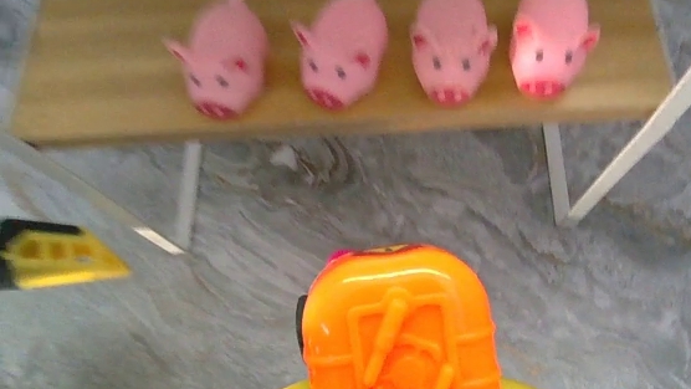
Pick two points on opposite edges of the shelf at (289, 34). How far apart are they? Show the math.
Physical span ≈ 28.9 cm
Endpoints: (32, 34), (659, 34)
Apparent span = 659 − 32 = 627 px
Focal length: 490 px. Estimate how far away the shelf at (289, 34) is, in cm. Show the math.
Depth = focal length × physical span ÷ apparent span = 490 × 28.9 ÷ 627 = 22.6 cm
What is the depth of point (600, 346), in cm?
32.7
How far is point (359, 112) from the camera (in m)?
0.206
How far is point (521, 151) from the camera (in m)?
0.376
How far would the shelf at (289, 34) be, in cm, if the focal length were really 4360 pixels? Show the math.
Depth = focal length × physical span ÷ apparent span = 4360 × 28.9 ÷ 627 = 201.0 cm
